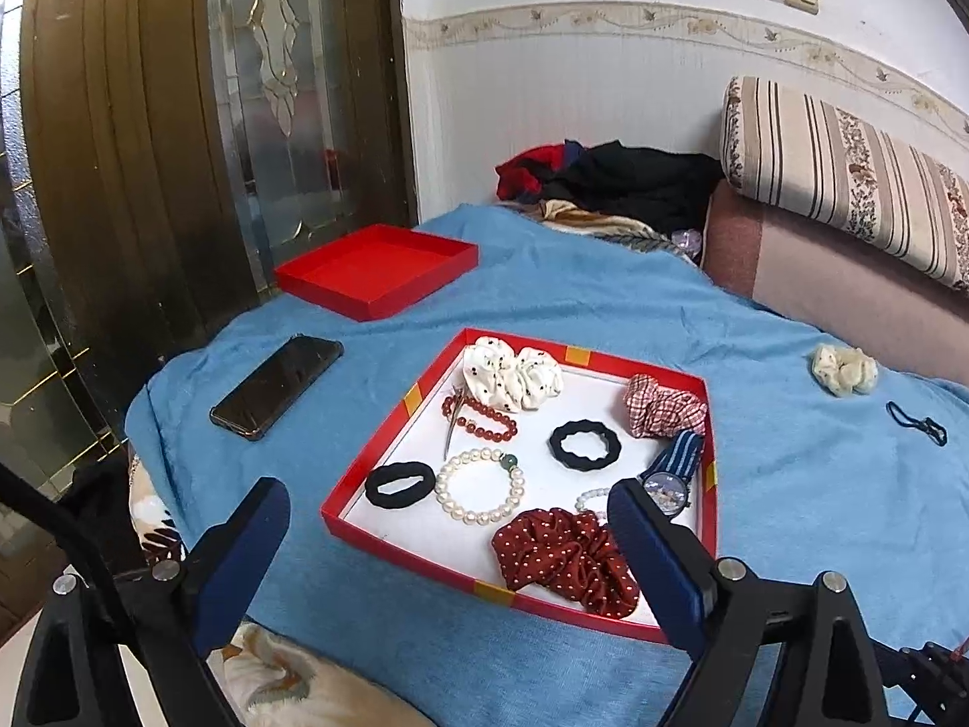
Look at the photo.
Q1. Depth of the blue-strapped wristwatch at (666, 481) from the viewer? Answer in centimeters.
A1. 27 cm

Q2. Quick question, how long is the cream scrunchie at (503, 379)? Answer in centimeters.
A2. 10 cm

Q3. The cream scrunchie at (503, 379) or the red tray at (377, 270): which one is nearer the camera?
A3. The cream scrunchie

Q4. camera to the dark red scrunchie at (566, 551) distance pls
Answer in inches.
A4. 8 in

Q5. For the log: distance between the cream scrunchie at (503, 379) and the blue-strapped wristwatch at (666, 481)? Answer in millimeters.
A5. 167 mm

